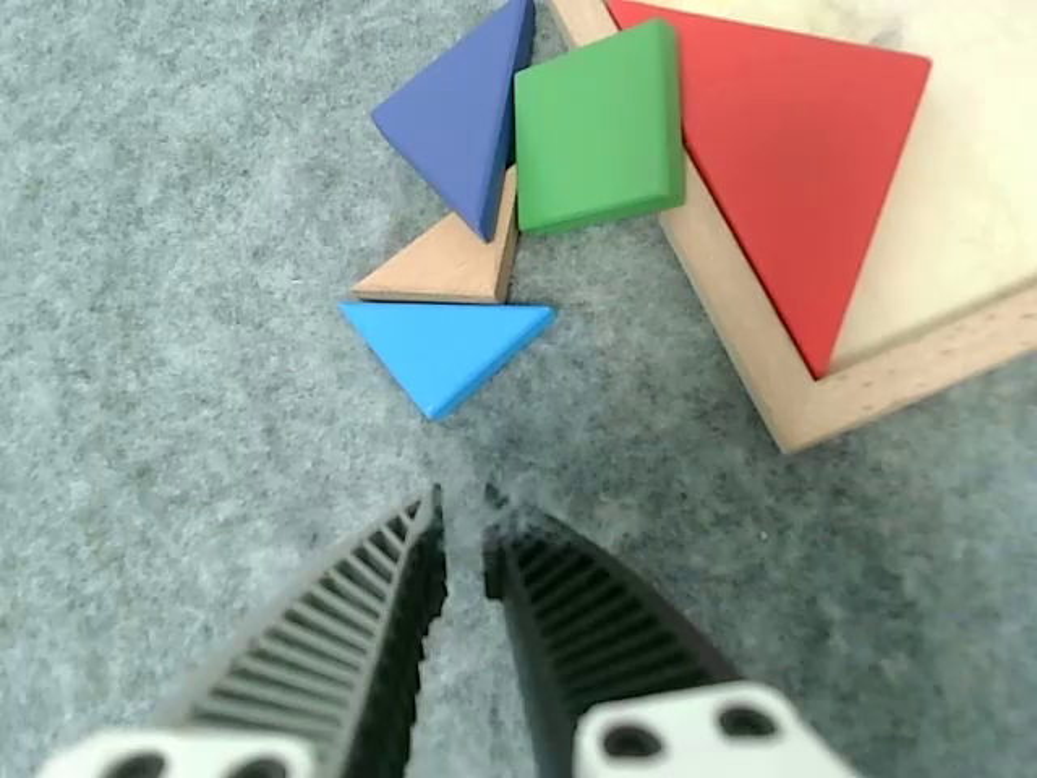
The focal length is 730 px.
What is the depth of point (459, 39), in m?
0.185
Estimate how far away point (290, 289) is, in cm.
18.1
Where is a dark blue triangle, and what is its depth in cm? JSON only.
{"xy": [448, 120], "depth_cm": 16.7}
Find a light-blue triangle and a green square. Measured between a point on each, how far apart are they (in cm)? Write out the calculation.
Light-blue triangle: pixel (441, 349), depth ≈ 15.7 cm
Green square: pixel (600, 153), depth ≈ 15.1 cm
Difference in the image plane ≈ 5.2 cm
Depth difference = 15.7 - 15.1 = 0.6 cm
Straight-line distance = √(difference in the image plane² + depth difference²) = √(5.2² + 0.6²) = 5.2 cm
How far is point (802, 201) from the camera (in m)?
0.145
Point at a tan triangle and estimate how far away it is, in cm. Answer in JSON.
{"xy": [448, 266], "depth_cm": 16.1}
